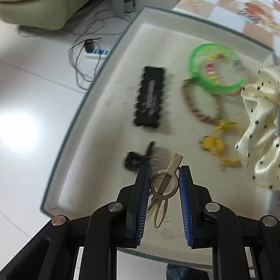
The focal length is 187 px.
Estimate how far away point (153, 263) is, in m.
0.61
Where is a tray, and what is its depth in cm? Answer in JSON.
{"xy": [90, 110], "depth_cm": 19.2}
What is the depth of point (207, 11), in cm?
29.9
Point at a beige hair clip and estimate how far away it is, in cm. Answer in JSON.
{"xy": [164, 185], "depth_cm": 12.8}
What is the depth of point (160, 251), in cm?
14.6
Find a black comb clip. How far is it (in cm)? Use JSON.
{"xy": [151, 97], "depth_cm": 20.6}
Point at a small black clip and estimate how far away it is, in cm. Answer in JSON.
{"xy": [137, 160], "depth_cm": 17.0}
